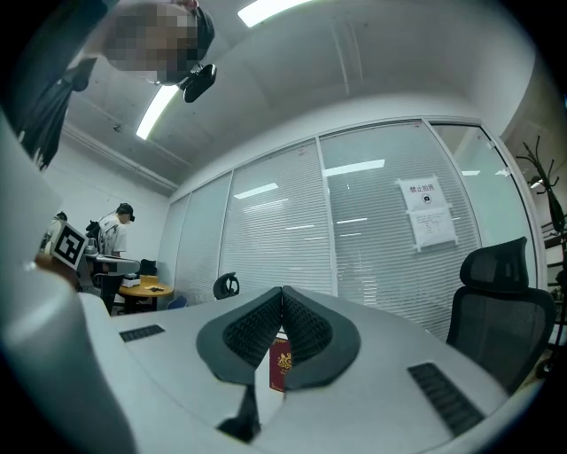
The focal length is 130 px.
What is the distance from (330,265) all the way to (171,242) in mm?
2631

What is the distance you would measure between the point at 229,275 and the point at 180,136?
128.69 inches

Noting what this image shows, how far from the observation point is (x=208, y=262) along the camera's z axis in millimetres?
1357

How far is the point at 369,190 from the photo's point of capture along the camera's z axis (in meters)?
0.845

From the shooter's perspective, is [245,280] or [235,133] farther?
[235,133]

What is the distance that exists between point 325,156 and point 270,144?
748 mm

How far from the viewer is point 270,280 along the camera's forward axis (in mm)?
976

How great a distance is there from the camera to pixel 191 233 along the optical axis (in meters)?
1.704

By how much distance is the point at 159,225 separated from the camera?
2421mm

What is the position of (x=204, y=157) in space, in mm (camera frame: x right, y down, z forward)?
(-1638, -1344, 2347)

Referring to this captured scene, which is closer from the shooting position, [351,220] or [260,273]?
[351,220]

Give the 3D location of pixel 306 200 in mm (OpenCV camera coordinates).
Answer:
(169, -179, 1047)

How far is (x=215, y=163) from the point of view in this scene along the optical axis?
1986 mm

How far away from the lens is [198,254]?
148.5cm

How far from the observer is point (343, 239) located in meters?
0.835

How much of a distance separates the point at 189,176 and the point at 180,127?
42.42 inches

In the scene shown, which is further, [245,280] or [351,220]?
[245,280]

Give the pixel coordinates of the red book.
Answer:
[282, 371]
